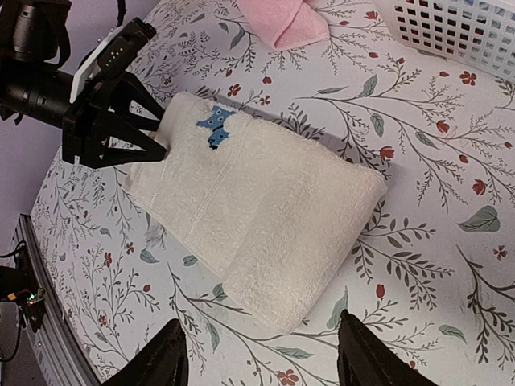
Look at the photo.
(1) Edge to edge, how wide is the towel at (265, 209)?
Solution: 12.9 centimetres
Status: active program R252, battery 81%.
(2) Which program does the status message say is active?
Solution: The active program is R252.
(3) What's the distance to the towel at (265, 209) from the camera position?
Solution: 20.3 centimetres
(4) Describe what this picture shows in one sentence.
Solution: A black robotic gripper reaches toward a partly folded white cloth on a surface with a leafy floral pattern, with a pink cloth and part of a white basket near the top.
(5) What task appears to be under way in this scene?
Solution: A robot seems to be folding a piece of cloth on a table.
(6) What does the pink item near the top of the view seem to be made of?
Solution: It seems to be made of soft fabric.
